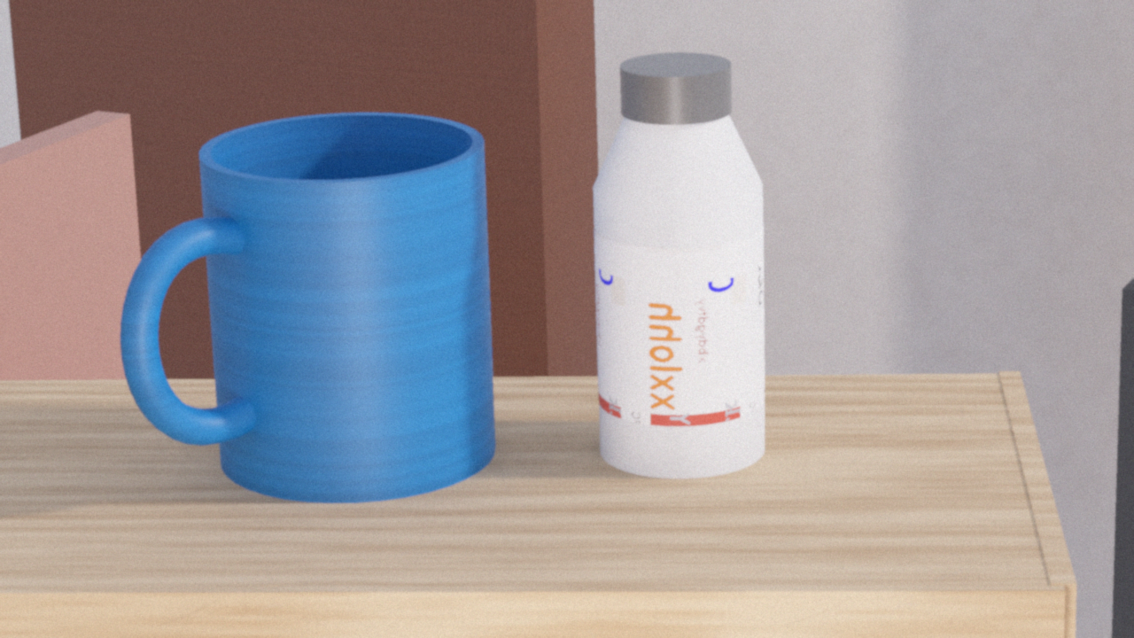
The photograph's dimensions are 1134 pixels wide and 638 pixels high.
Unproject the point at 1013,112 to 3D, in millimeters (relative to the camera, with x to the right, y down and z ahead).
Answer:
(533, -246, 3476)

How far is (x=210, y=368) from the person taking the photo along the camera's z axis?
300.0 centimetres

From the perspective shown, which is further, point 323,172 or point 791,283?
point 791,283

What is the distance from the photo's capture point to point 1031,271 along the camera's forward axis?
11.580ft

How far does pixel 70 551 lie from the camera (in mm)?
754

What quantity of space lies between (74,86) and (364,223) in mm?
2272

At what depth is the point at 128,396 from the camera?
2.857ft

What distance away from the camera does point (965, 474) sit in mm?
788

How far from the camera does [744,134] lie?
3.563 metres

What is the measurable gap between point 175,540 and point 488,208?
2.042m

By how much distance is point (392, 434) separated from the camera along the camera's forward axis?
2.550 ft

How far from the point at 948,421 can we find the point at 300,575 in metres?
0.203

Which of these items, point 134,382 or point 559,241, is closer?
point 134,382

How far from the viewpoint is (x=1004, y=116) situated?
3.480 m

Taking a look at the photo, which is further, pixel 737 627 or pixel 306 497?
pixel 306 497

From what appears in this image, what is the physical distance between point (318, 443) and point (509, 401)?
9.4 centimetres

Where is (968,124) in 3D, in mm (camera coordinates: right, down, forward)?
(483, -234, 3493)

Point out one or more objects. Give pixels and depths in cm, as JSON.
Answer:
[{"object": "bottle", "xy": [679, 276], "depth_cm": 77.4}]
